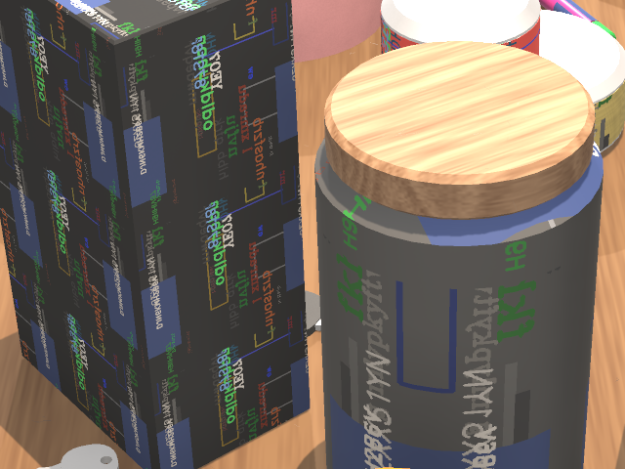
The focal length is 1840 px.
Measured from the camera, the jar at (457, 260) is 51 cm away.
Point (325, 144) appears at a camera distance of 53 cm.
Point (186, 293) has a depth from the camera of 58 cm.
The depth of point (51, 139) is 58 cm.
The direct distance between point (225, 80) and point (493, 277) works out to 10 cm.
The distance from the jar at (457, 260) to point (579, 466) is 11 cm.
